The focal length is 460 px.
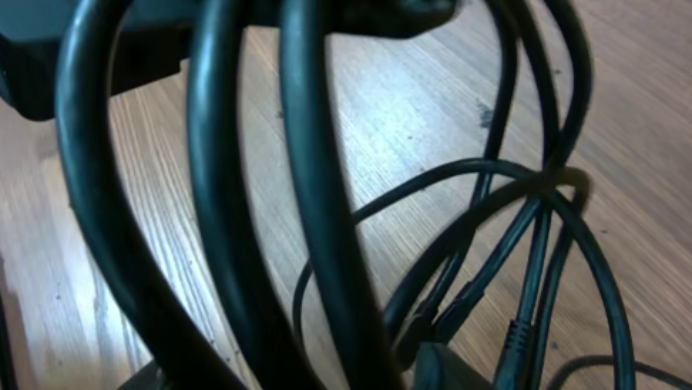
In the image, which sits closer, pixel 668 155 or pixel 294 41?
pixel 294 41

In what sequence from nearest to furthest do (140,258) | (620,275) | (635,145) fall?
(140,258) < (620,275) < (635,145)

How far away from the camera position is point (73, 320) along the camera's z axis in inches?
16.03

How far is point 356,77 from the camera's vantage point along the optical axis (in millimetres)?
416

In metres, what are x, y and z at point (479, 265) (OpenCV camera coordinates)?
(0.092, 0.049, 0.328)

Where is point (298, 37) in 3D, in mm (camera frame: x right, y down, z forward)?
(-7, -21, 62)

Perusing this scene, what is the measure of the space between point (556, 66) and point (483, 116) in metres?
0.066

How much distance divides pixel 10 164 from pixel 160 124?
21.2 centimetres

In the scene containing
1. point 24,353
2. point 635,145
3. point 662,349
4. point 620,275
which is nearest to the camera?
point 662,349

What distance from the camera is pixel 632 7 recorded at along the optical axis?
1.203 feet

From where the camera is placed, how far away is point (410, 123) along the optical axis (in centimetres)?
38.3

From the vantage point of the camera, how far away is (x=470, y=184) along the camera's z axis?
0.351 meters

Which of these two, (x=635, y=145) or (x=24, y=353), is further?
(x=24, y=353)

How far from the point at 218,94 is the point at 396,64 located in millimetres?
366

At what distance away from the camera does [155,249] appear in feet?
1.345

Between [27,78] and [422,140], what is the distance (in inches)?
12.22

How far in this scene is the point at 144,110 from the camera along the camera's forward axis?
0.478 metres

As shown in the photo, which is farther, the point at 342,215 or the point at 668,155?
the point at 668,155

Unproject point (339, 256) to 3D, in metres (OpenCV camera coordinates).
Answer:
(-0.001, 0.008, 0.063)

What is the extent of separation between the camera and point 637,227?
0.310 metres

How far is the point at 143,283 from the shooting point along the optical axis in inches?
2.41

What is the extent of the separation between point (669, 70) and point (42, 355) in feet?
1.855

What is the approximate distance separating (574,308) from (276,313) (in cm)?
28.8
